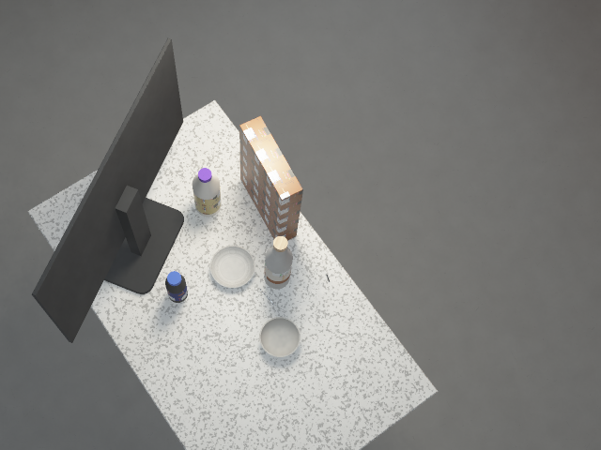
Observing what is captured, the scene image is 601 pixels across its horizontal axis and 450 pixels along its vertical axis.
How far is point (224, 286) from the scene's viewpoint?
2024 mm

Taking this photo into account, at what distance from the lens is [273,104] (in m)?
3.018

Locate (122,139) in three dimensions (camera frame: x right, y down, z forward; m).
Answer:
(-0.336, -0.162, 1.683)

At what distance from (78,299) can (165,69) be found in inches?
19.44

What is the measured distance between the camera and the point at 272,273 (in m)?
1.946

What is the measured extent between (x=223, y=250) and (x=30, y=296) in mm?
950

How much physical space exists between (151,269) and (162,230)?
0.099m

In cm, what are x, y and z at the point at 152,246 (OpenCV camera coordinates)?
(-34.1, 4.9, 205.8)

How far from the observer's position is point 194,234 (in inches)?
82.06

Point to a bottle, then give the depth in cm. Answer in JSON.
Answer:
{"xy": [207, 193], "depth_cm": 198.1}

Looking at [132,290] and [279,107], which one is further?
[279,107]

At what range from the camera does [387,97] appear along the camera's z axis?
3.052 metres

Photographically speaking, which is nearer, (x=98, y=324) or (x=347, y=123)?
(x=98, y=324)

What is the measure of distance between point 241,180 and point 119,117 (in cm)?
98.7

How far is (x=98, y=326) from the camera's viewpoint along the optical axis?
2712 millimetres

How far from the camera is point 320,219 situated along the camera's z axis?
287.7 centimetres

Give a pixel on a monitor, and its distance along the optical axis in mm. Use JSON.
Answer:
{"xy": [119, 210], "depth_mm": 1799}

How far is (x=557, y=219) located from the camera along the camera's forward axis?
2.924 m

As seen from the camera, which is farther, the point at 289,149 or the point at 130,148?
the point at 289,149
